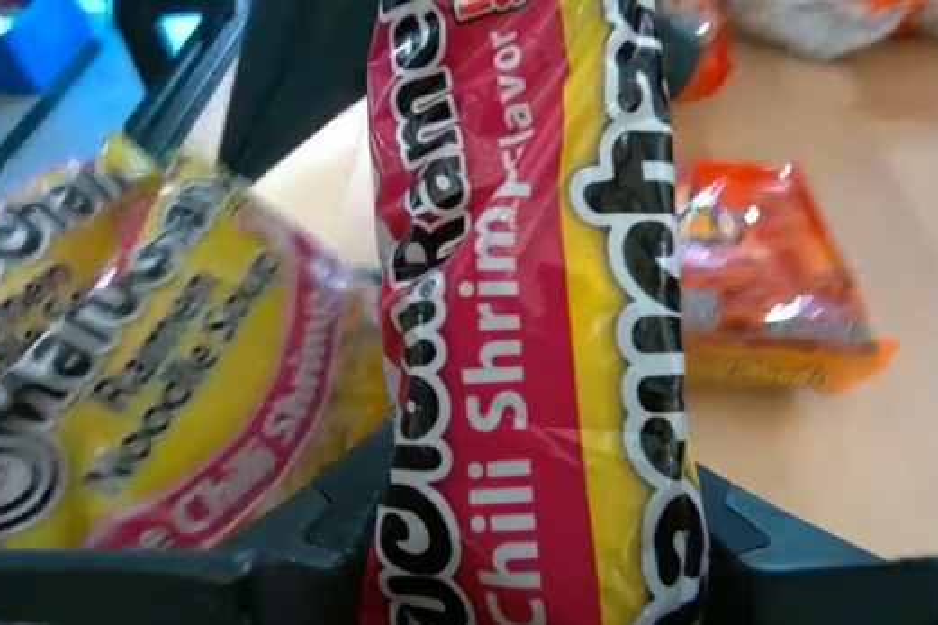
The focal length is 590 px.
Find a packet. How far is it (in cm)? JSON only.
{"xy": [541, 530], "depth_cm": 6.1}
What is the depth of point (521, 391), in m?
0.064
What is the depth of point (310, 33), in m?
0.157
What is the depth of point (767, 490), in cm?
20.7
